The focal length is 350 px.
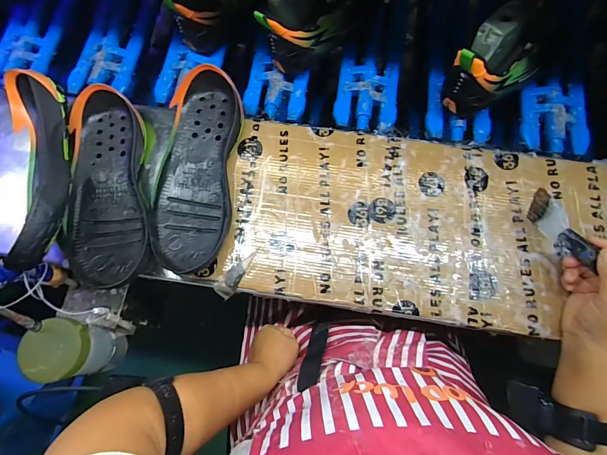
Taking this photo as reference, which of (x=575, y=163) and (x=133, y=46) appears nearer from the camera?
(x=575, y=163)

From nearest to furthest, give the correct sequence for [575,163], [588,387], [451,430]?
[451,430] < [588,387] < [575,163]

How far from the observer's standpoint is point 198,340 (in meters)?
1.124

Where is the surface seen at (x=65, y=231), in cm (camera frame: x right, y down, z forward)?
(-29.2, 0.6, 42.7)

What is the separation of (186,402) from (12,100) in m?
0.453

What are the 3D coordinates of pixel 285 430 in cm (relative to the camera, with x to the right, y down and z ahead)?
(-1.3, 14.8, 25.4)

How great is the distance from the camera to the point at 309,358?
437 millimetres

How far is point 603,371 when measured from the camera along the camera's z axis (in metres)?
0.368

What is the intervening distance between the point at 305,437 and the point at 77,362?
1.086ft

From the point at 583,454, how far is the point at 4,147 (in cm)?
80.9

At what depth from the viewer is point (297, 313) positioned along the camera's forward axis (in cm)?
55.0

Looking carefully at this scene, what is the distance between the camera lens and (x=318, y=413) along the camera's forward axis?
25.8 cm

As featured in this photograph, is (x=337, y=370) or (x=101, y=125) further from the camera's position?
(x=101, y=125)

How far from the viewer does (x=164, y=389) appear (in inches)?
13.09

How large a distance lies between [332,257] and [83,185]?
33.4 cm

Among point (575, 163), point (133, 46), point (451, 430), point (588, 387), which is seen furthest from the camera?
point (133, 46)

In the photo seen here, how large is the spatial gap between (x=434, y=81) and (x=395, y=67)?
66 millimetres

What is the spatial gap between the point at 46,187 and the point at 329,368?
0.377m

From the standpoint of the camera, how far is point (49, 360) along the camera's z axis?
41.3cm

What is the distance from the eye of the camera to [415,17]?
0.815m

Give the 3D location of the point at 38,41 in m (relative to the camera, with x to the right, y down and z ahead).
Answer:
(-0.448, -0.315, 0.587)

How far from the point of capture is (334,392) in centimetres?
28.4

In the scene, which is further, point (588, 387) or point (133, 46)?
point (133, 46)
